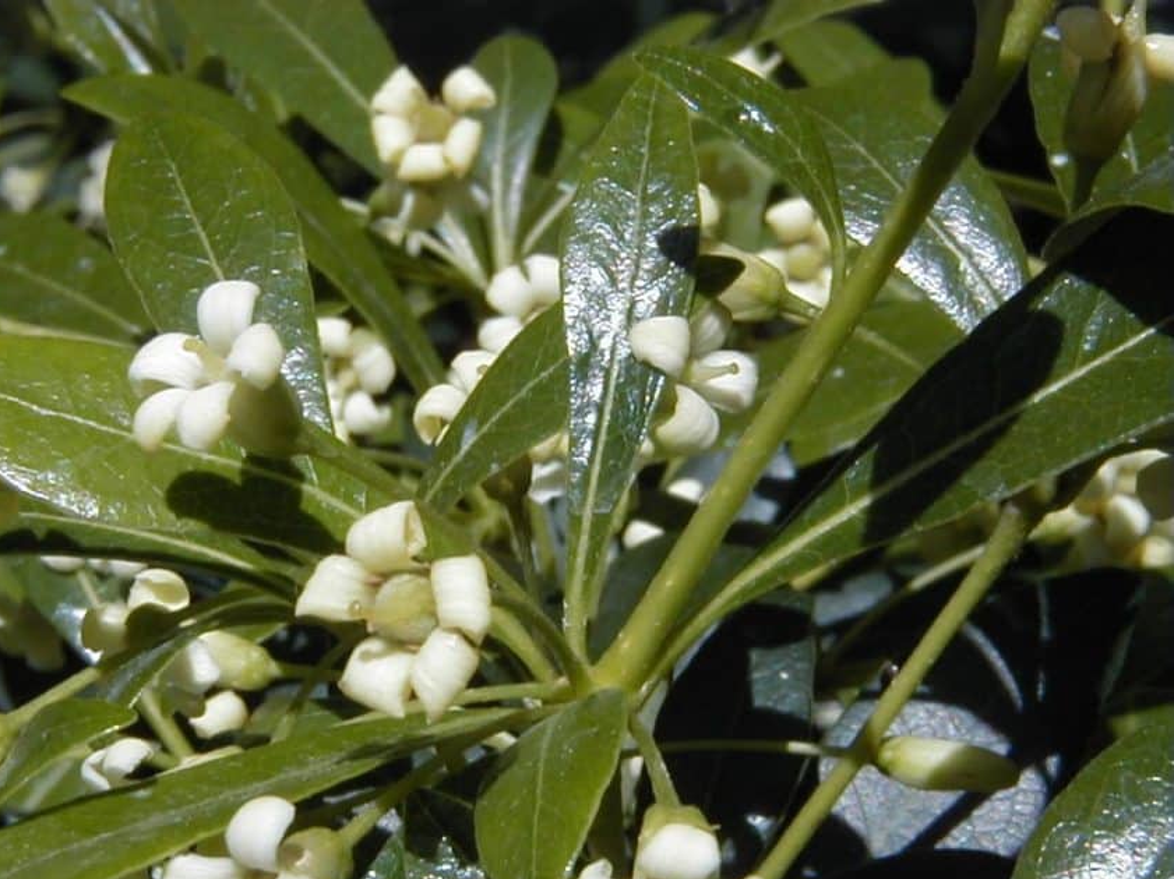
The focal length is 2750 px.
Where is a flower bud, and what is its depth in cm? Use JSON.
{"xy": [945, 765], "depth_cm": 25.8}
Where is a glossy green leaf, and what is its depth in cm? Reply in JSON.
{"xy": [122, 842], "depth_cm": 22.8}
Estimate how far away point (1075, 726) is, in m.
0.296
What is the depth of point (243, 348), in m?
0.239
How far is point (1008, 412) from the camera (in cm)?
25.6
